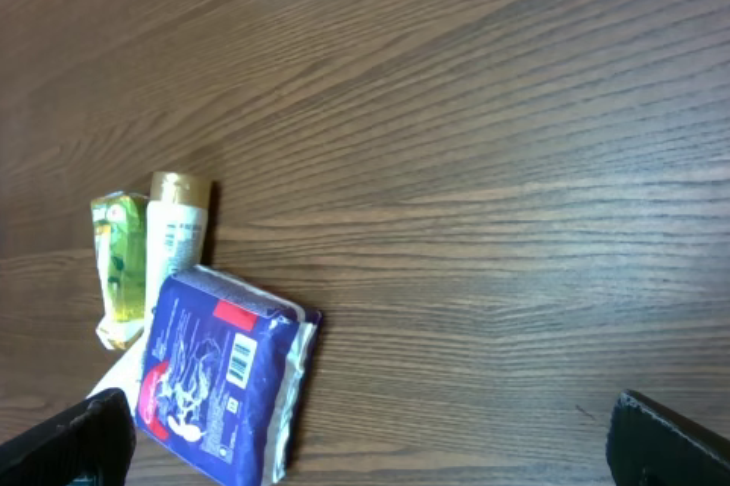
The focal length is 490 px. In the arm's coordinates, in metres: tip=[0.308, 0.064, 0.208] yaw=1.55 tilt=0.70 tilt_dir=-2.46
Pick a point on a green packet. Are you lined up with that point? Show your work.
Green packet: pixel (120, 207)
Going straight down, the gripper lands at: (546, 325)
Offset right in the image ≈ -0.343 m
Offset up in the image ≈ 0.086 m
Image right, in the arm's axes = (cos(yaw), sin(yaw)) = (cos(1.55), sin(1.55)) = (0.021, 1.000)
Image up, in the arm's axes = (-sin(yaw), cos(yaw)) = (-1.000, 0.021)
Move = offset right · image right + offset up · image up = -0.343 · (0.021, 1.000) + 0.086 · (-1.000, 0.021) = (-0.093, -0.341) m
New position = tip + move = (0.308, 0.064) + (-0.093, -0.341) = (0.215, -0.277) m
Distance to move = √((-0.093)² + (-0.341)²) = 0.353 m
Lined up (within 0.02 m)? 0.353 ≥ 0.02, so no
